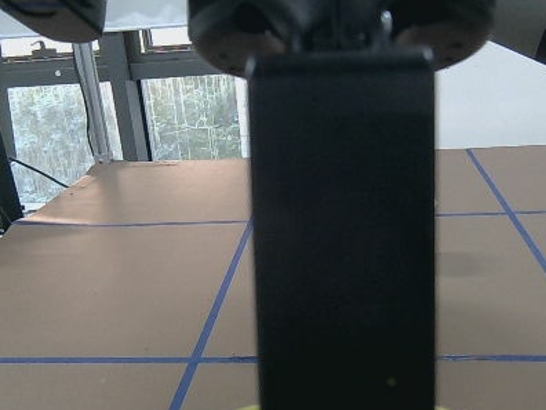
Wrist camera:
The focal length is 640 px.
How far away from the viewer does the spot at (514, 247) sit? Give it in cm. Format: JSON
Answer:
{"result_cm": 84.9}
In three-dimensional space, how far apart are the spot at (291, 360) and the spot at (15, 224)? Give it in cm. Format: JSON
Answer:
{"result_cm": 106.3}
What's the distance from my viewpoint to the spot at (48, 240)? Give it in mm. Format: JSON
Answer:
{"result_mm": 997}
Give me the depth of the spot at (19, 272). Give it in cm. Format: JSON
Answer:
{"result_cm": 88.3}
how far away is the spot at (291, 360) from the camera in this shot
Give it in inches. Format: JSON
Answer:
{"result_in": 4.3}
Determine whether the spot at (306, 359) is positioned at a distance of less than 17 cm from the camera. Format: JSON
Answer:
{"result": true}
